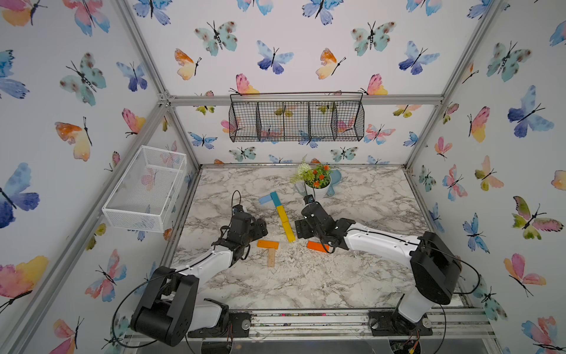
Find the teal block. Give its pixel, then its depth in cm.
(274, 195), 111.1 cm
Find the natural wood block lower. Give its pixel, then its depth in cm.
(271, 251), 91.6 cm
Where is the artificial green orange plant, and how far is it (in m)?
(317, 177), 0.983 m
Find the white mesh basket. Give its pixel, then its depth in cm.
(150, 184), 89.3 cm
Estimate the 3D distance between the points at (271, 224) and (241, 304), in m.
0.338
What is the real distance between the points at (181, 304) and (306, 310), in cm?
49.1
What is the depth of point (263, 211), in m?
1.051
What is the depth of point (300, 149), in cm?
119.0
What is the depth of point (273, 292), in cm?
82.4
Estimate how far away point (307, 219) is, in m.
0.683
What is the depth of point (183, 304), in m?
0.502
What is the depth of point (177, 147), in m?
1.089
